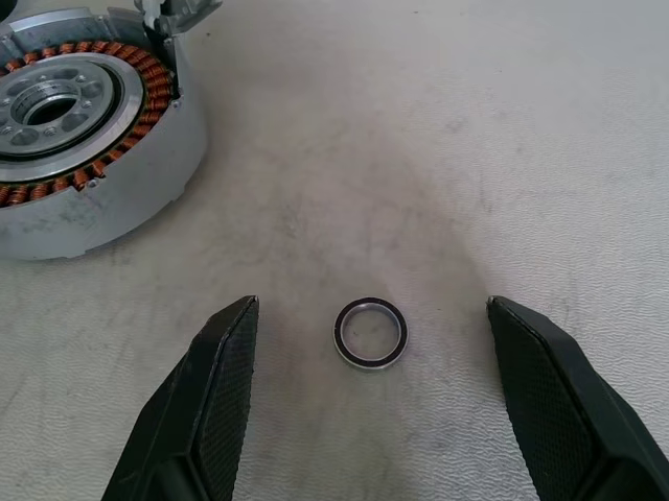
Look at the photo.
Next, the distance between the spot at (208,437) and the spot at (302,468). (Unit: cm) No need to be exact. I get 4 cm.
Between the spot at (285,40) and the spot at (208,437), what's closest to the camera? It's the spot at (208,437).
Work out how far the spot at (199,405) is from the spot at (285,40). (Unit: cm) No need to be exact. 15 cm or so.
the spot at (161,403) or the spot at (302,468) nearer to camera The closer one is the spot at (161,403).
